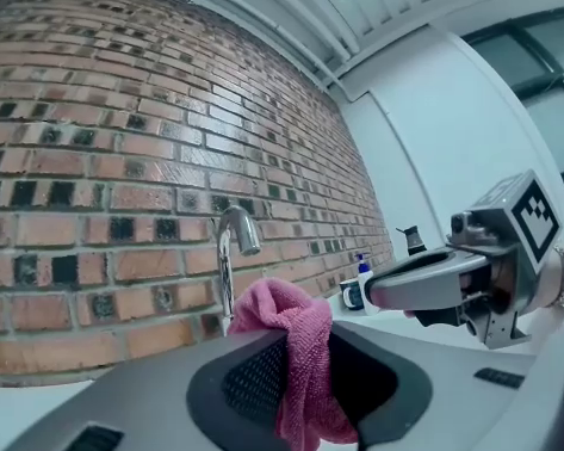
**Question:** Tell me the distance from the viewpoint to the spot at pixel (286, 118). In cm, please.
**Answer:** 76.7 cm.

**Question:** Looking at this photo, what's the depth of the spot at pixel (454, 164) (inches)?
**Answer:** The spot at pixel (454, 164) sits about 36.6 in away.

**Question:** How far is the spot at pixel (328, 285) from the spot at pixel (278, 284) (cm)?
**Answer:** I get 51.3 cm.

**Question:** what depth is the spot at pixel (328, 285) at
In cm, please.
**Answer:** About 57.3 cm from the camera.

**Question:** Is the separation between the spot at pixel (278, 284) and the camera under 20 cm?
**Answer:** Yep

